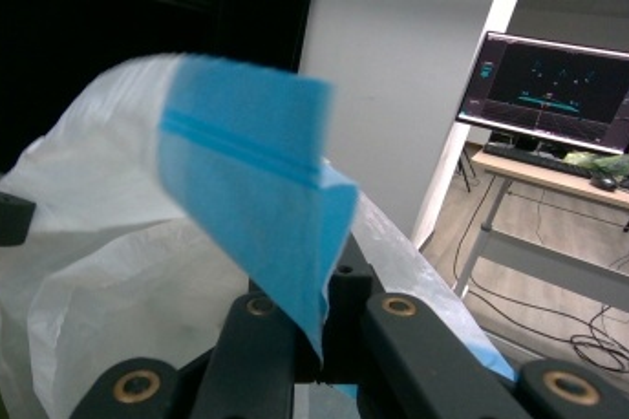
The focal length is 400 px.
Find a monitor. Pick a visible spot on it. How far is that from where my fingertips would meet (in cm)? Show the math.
Where the fingertips would meet: at (302, 249), depth ≈ 11.2 cm
Monitor: at (558, 94), depth ≈ 149.4 cm
Forward = object depth - fingertip depth = 149.4 - 11.2 = 138.2 cm
Right of the fingertips ≈ 108.5 cm
Down from the fingertips ≈ -48.6 cm
Total distance = sqrt(forward^2 + right^2 + down^2) = sqrt(138.2^2 + 108.5^2 + (-48.6)^2) = 182.3 cm
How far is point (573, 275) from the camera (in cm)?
161.9
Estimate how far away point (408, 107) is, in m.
1.691
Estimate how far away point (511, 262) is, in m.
1.729
